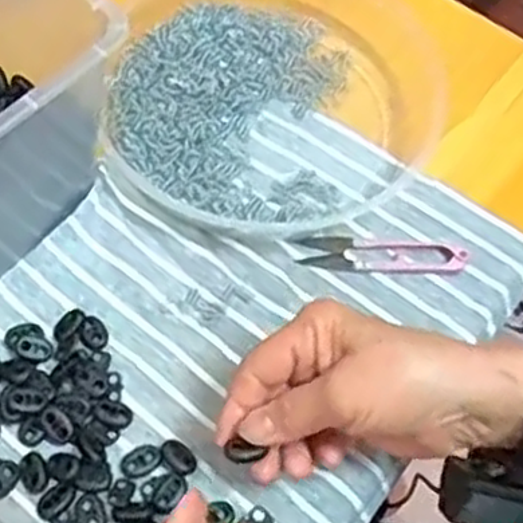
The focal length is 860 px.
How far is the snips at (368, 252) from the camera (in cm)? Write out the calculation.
Edges: (290, 243), (469, 255)
True span ≈ 10.9 cm
Apparent span = √((469 − 290)² + (255 − 243)²) = 179 px
Depth = focal length × true span / apparent span = 860 × 10.9 / 179 = 52.4 cm
